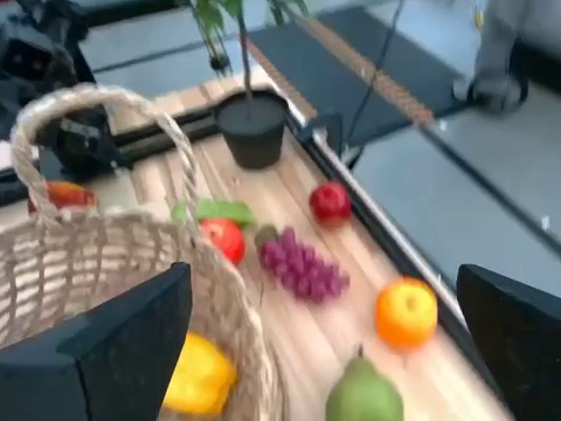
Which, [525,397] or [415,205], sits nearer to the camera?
[525,397]

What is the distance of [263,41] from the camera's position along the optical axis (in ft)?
8.670

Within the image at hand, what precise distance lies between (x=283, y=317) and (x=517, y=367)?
41.3cm

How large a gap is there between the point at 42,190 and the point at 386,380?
0.341 metres

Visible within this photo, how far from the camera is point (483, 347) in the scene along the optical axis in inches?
3.66

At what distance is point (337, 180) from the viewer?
2.000ft

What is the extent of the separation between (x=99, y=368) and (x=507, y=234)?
1752 mm

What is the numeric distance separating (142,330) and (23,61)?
0.464 m

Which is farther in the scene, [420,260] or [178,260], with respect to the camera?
[420,260]

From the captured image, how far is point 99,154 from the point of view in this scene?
0.640m

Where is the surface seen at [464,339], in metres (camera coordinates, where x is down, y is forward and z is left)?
(0.154, 0.438, -0.220)

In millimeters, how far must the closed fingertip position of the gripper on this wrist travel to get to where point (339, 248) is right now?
440

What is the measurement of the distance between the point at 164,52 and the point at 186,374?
2.613 metres

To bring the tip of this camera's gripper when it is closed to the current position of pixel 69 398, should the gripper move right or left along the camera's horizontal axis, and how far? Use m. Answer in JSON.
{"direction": "left", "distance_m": 0.046}

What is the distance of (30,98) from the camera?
0.416 metres

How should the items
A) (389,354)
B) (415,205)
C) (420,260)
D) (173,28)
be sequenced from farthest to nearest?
(173,28), (415,205), (420,260), (389,354)

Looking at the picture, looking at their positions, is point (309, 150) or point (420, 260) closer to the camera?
point (420, 260)

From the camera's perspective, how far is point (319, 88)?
224.9cm

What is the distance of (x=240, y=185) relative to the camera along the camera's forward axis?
630 mm

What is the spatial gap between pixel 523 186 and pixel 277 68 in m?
1.561

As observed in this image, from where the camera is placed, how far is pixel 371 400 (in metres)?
0.347

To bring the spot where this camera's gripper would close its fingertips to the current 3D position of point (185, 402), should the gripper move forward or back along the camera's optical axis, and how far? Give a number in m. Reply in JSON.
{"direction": "forward", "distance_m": 0.244}

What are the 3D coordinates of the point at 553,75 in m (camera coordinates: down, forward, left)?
(-0.759, 2.045, -1.536)

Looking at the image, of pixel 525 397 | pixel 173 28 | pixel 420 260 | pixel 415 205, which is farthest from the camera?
pixel 173 28

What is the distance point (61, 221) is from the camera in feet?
1.037

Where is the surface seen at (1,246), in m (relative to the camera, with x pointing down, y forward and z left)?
(0.028, 0.304, 0.220)

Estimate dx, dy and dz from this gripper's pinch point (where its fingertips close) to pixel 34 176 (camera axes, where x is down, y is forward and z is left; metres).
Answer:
(-0.043, 0.158, 0.185)
